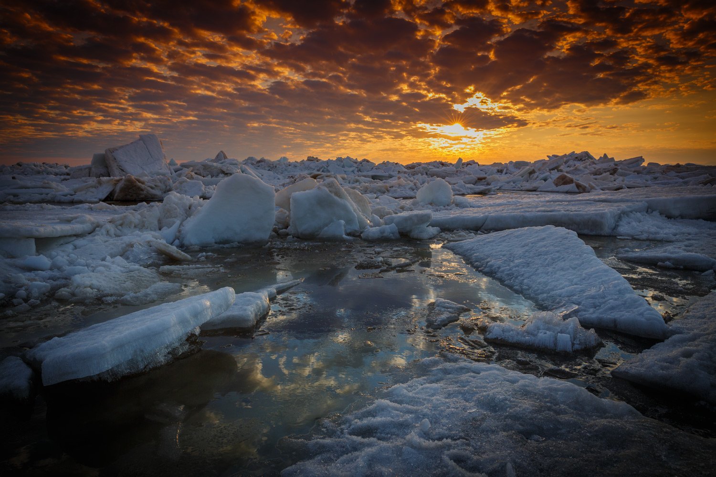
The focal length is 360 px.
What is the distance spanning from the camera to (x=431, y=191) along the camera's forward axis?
412 inches

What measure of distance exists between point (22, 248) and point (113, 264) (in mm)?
1064

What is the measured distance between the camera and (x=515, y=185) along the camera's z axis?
19.9m

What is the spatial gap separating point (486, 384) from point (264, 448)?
1.14m

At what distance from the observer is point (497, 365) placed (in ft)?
7.04

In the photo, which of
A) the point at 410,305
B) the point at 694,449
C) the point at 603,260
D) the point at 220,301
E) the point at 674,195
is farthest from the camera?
the point at 674,195

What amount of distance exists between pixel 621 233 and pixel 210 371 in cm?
705

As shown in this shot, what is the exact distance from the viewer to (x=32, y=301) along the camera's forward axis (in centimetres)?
318

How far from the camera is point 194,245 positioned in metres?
5.70

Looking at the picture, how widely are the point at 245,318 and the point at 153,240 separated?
337 cm

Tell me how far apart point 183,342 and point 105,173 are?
59.5ft

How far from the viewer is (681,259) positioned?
4117 mm

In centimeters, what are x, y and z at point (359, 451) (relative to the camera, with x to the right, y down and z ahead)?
(1, 87, 149)

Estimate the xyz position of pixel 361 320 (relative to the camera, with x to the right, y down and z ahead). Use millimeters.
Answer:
(24, 645, 2854)

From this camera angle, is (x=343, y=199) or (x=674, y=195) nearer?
(x=343, y=199)

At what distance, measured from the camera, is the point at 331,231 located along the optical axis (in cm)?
640

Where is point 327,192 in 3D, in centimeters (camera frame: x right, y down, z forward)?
(-53, -79, 627)

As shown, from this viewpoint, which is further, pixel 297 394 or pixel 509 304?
pixel 509 304

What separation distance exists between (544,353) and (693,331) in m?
0.98

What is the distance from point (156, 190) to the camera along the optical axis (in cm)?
1371

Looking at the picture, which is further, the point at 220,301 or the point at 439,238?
the point at 439,238

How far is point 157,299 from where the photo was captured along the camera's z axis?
10.7 ft

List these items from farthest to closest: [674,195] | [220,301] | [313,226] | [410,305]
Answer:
1. [674,195]
2. [313,226]
3. [410,305]
4. [220,301]
